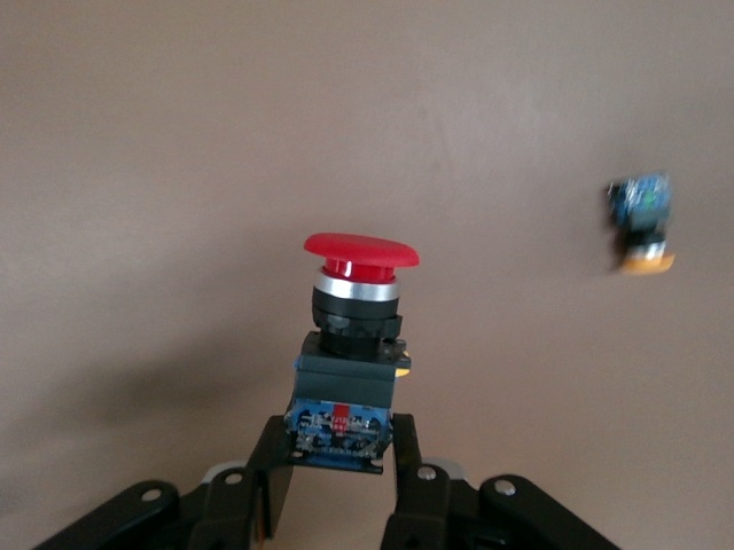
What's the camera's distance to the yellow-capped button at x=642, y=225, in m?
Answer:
0.367
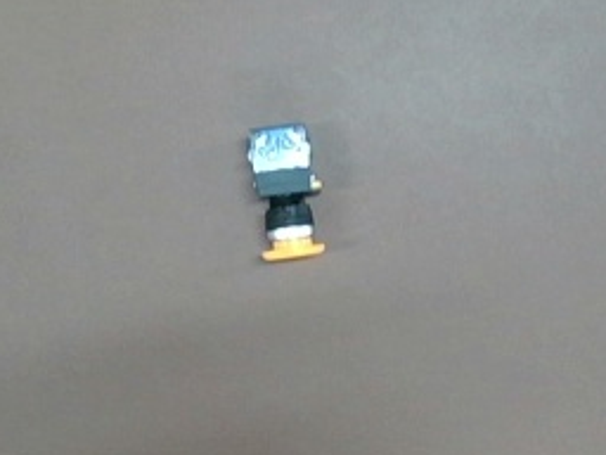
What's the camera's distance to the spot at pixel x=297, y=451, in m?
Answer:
0.581
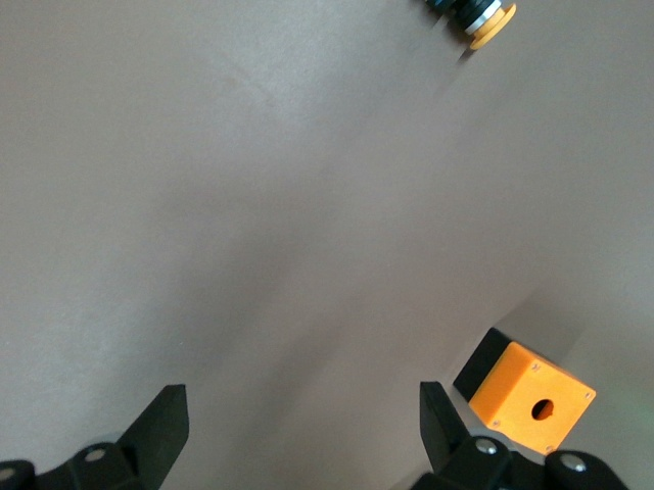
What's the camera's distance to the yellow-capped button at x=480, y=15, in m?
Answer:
0.279
